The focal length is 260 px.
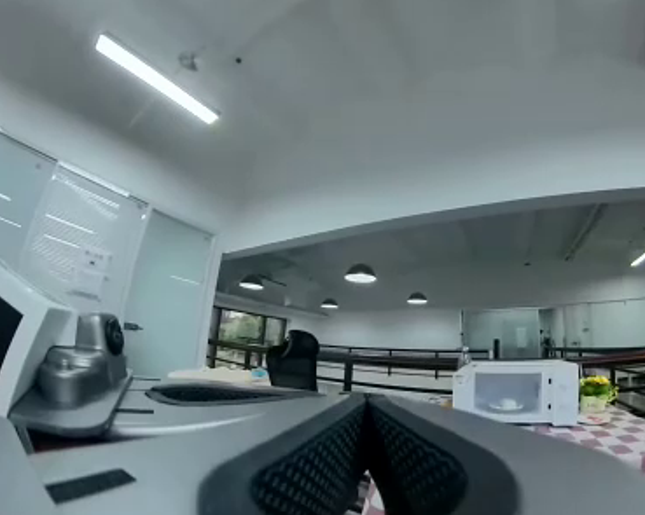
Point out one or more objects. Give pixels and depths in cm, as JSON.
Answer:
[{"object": "microwave", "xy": [514, 391], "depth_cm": 86.0}]

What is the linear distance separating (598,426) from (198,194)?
4.230m

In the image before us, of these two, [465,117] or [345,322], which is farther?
[345,322]

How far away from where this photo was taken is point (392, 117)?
8.479 feet

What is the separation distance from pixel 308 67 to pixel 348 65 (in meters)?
0.423

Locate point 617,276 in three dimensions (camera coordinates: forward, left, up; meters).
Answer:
(3.869, -6.874, -0.368)

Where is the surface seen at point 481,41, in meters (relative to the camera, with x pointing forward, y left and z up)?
(1.791, -1.376, 2.074)

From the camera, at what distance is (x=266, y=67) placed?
100.42 inches

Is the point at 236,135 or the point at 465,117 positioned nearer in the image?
the point at 465,117

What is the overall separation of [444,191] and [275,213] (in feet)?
6.581

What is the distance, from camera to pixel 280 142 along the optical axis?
368.8 centimetres

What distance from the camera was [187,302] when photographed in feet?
10.438

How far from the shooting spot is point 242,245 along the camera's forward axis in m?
3.435

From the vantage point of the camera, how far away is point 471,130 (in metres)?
1.994

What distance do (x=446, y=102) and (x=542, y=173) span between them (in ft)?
4.063

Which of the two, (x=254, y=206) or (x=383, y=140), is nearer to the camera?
(x=383, y=140)

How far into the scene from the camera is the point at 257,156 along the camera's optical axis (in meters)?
3.984

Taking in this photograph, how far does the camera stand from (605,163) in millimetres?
1220
